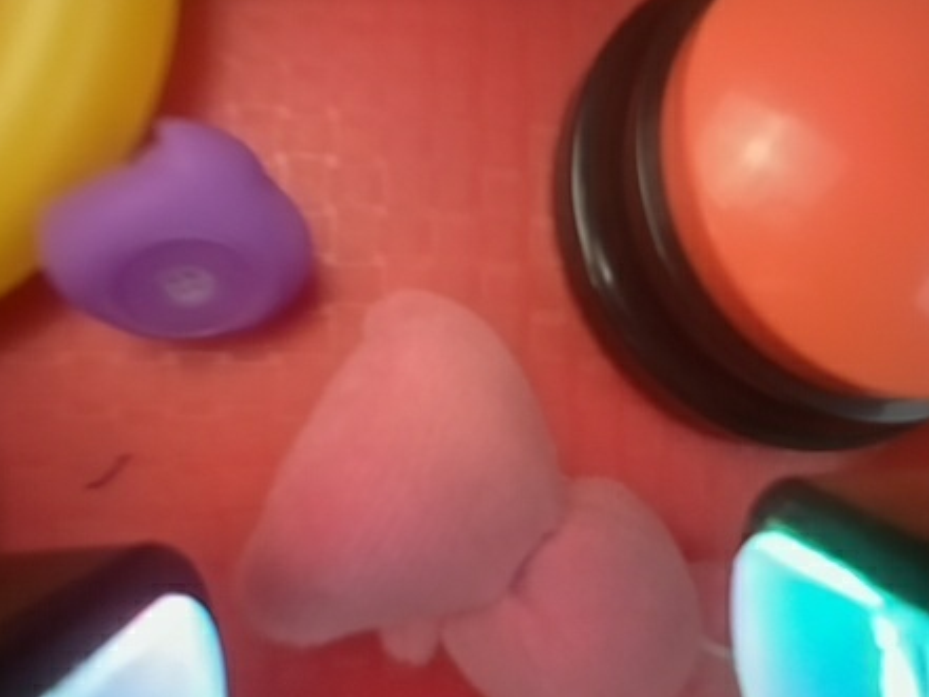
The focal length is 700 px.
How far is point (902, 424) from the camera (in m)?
0.113
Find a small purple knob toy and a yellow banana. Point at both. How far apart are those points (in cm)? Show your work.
Small purple knob toy: at (182, 236), depth ≈ 8.6 cm
Yellow banana: at (28, 57), depth ≈ 8.6 cm
Offset across the image ≈ 3.2 cm
Depth offset = 8.6 − 8.6 = 0.0 cm
Distance = √(offset across the image² + depth offset²) = √(3.2² + 0.0²) = 3.2 cm
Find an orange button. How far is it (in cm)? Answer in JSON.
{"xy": [879, 163], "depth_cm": 9.3}
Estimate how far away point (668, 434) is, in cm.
12.1
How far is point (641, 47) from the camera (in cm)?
10.9
